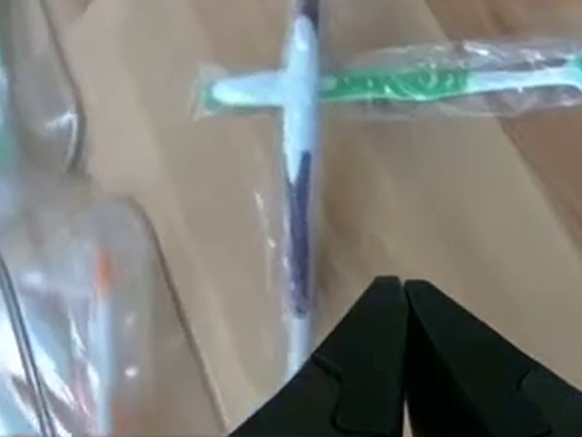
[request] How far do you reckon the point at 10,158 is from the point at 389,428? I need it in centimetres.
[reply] 33.5 cm
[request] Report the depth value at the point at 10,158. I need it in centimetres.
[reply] 35.3 cm
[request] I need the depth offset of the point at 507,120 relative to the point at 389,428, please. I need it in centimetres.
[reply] 14.6 cm
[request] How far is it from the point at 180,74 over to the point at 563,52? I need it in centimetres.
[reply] 16.7 cm
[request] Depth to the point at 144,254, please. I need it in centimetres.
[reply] 29.3 cm
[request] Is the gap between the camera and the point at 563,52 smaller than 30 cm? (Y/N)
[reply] Y
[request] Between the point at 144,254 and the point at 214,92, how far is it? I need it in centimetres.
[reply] 7.8 cm
